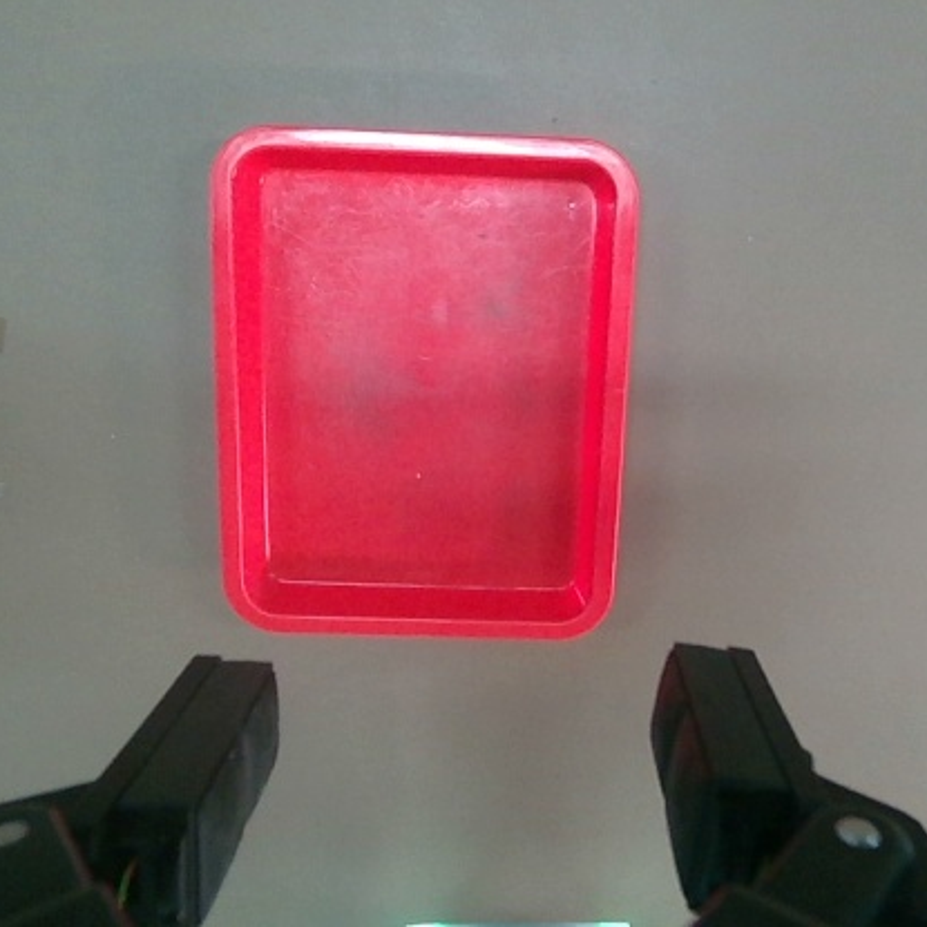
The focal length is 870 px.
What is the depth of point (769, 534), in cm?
61.3
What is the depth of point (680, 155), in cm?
55.9
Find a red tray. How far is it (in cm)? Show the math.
Pixel: (425, 289)
Endpoints: (413, 634), (427, 134)
Span in pixels = √((427 − 413)² + (634 − 134)²) = 500 px
Actual span ≈ 32.9 cm
Distance from the camera = focal length × actual span / span in pixels = 870 × 32.9 / 500 = 57.2 cm
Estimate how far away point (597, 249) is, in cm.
56.6
